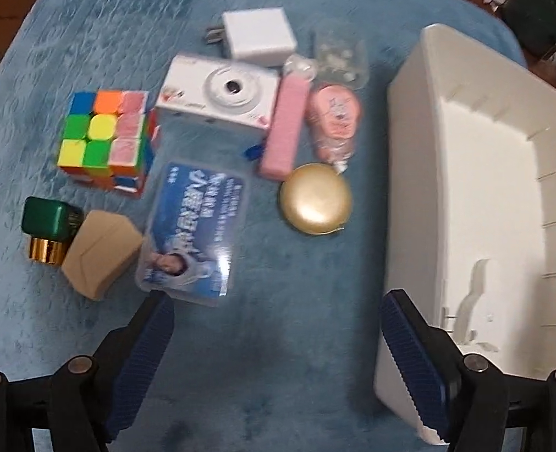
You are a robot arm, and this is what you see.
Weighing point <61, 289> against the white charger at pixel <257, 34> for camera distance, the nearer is point <61, 289>.
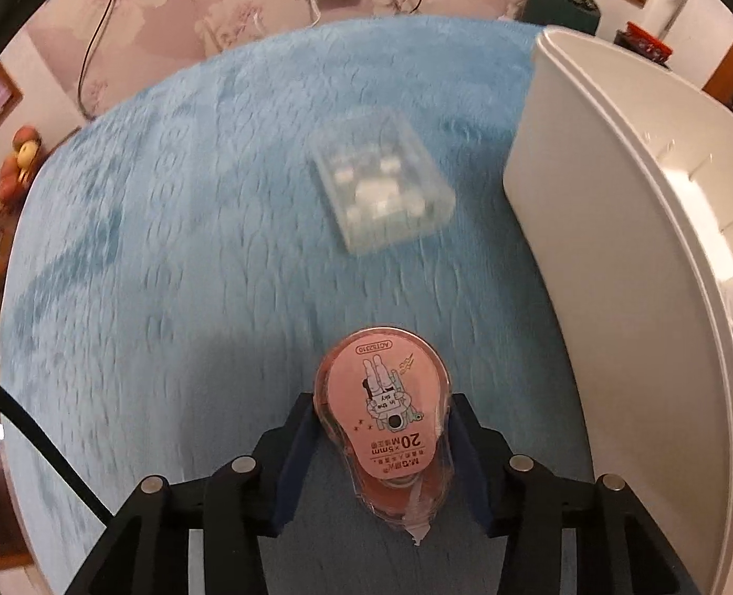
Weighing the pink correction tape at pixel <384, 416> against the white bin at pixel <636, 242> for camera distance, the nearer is the white bin.
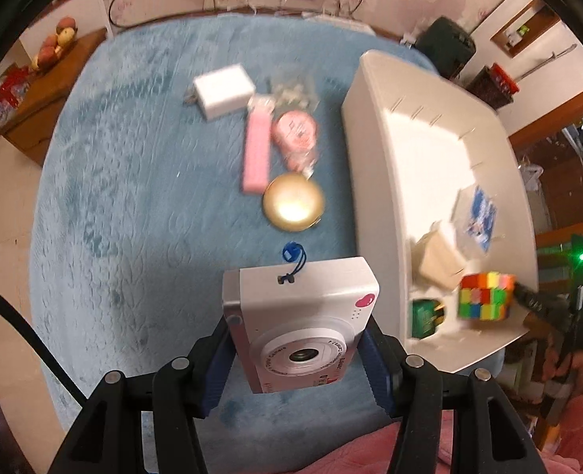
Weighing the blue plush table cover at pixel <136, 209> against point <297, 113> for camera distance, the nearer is the blue plush table cover at pixel <136, 209>.
